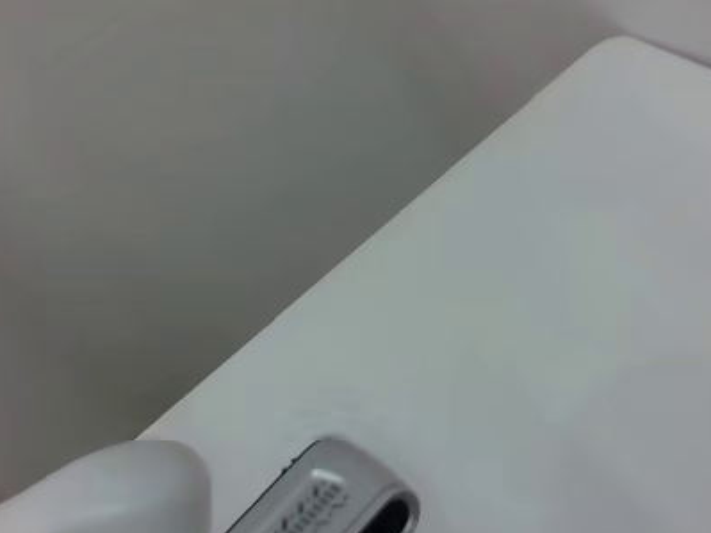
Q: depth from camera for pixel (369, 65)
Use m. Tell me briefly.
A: Approximately 1.28 meters.
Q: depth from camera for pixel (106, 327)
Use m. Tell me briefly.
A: Approximately 1.39 meters.
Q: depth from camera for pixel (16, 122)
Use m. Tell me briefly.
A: Approximately 1.16 meters.
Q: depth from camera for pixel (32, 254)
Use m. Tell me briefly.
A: Approximately 1.28 meters.
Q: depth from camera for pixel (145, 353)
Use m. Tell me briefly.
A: Approximately 1.45 meters.
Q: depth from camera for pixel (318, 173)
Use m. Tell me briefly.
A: Approximately 1.36 meters.
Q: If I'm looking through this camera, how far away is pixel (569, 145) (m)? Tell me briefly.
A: Approximately 0.84 meters.
